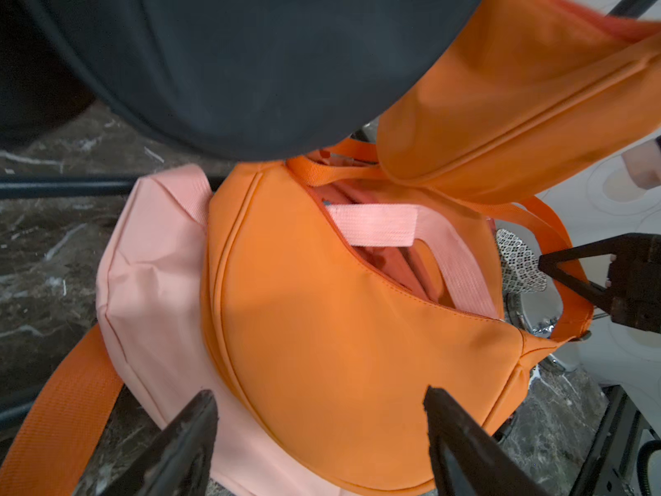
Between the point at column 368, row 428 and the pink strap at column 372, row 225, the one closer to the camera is the point at column 368, row 428.
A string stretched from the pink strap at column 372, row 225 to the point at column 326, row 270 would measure 74 mm.
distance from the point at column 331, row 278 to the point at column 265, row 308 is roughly 65 mm
